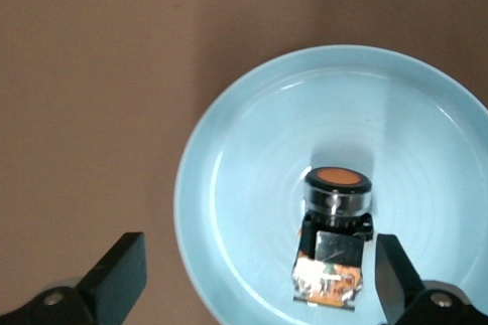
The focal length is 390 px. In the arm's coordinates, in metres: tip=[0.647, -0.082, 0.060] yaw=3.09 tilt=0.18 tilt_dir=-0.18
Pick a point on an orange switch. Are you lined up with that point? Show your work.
Orange switch: at (335, 235)
Where the gripper would land: (285, 210)
Offset right in the image ≈ 0.029 m
Offset up in the image ≈ -0.003 m
Image right, in the arm's axes = (cos(yaw), sin(yaw)) = (cos(3.09), sin(3.09)) = (-0.999, 0.052)
Image up, in the arm's axes = (-sin(yaw), cos(yaw)) = (-0.052, -0.999)
Move = offset right · image right + offset up · image up = 0.029 · (-0.999, 0.052) + (-0.003) · (-0.052, -0.999) = (-0.029, 0.005) m
New position = tip + move = (0.647, -0.082) + (-0.029, 0.005) = (0.618, -0.077) m
Distance to move = √((-0.029)² + 0.005²) = 0.029 m
Lined up (within 0.02 m)? 0.029 ≥ 0.02, so no
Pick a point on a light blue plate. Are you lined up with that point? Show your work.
Light blue plate: at (444, 154)
Where the gripper would land: (285, 210)
Offset right in the image ≈ 0.084 m
Offset up in the image ≈ 0.033 m
Image right, in the arm's axes = (cos(yaw), sin(yaw)) = (cos(3.09), sin(3.09)) = (-0.999, 0.052)
Image up, in the arm's axes = (-sin(yaw), cos(yaw)) = (-0.052, -0.999)
Move = offset right · image right + offset up · image up = 0.084 · (-0.999, 0.052) + 0.033 · (-0.052, -0.999) = (-0.086, -0.029) m
New position = tip + move = (0.647, -0.082) + (-0.086, -0.029) = (0.561, -0.111) m
Distance to move = √((-0.086)² + (-0.029)²) = 0.091 m
Lined up (within 0.02 m)? 0.091 ≥ 0.02, so no
